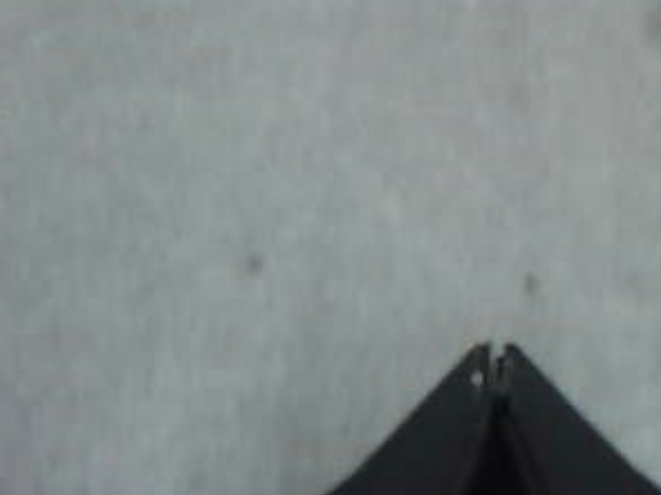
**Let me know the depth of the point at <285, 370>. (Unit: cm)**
24.9 cm

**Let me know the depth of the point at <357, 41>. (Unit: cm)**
34.3 cm

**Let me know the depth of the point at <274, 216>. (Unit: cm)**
28.6 cm

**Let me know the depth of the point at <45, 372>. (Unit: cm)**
25.2 cm

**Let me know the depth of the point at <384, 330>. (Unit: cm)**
25.6 cm

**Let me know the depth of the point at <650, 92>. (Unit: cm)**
32.1 cm

